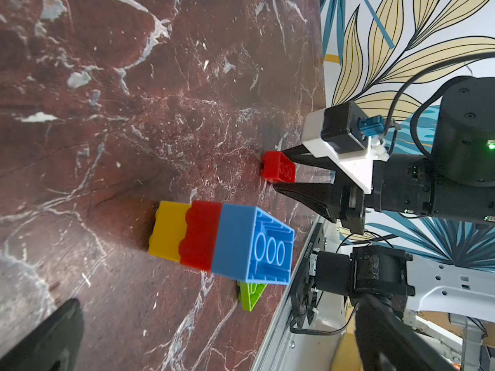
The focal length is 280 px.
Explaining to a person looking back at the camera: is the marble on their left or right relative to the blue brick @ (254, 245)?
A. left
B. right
B

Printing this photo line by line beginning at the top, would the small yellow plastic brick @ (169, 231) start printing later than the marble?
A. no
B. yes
B

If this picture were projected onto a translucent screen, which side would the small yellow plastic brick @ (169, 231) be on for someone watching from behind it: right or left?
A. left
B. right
B

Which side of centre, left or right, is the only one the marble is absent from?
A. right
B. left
A

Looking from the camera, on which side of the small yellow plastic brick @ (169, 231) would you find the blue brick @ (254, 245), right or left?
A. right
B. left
A

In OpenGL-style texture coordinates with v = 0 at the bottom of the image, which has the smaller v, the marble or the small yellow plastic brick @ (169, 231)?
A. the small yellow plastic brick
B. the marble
A

